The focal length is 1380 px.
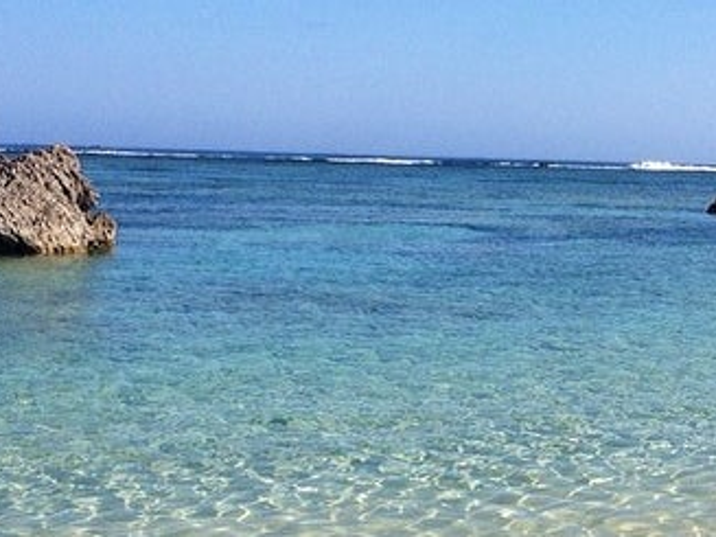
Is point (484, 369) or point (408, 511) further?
point (484, 369)

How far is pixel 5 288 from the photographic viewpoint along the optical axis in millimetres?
19743

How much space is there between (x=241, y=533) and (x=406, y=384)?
15.6 feet

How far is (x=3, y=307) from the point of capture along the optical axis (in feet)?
57.6

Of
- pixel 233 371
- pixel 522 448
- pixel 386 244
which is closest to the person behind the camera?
pixel 522 448

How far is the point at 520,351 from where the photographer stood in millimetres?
14845

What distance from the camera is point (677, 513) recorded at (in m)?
8.77

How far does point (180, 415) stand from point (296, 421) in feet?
3.14

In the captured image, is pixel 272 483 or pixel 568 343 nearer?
pixel 272 483

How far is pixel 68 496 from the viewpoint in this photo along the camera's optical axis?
8.79 m

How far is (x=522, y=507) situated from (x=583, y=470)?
1089mm

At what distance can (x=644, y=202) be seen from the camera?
6487cm

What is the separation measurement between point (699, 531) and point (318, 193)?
2234 inches

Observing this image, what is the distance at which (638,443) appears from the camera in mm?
10617

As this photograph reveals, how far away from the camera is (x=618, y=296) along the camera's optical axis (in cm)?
2066

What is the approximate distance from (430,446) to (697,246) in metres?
24.3

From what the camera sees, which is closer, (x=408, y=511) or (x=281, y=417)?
(x=408, y=511)

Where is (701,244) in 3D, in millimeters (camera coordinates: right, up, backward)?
(8459, 593, -34215)

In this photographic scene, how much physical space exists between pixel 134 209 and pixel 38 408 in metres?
33.8

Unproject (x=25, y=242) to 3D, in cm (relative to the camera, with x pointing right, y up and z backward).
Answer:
(-593, 47, -2454)

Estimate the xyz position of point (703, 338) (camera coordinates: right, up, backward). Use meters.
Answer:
(4.04, -0.82, -16.23)

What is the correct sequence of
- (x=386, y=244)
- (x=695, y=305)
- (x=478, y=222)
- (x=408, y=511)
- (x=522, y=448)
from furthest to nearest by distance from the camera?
1. (x=478, y=222)
2. (x=386, y=244)
3. (x=695, y=305)
4. (x=522, y=448)
5. (x=408, y=511)

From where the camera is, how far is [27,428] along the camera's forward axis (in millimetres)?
10582
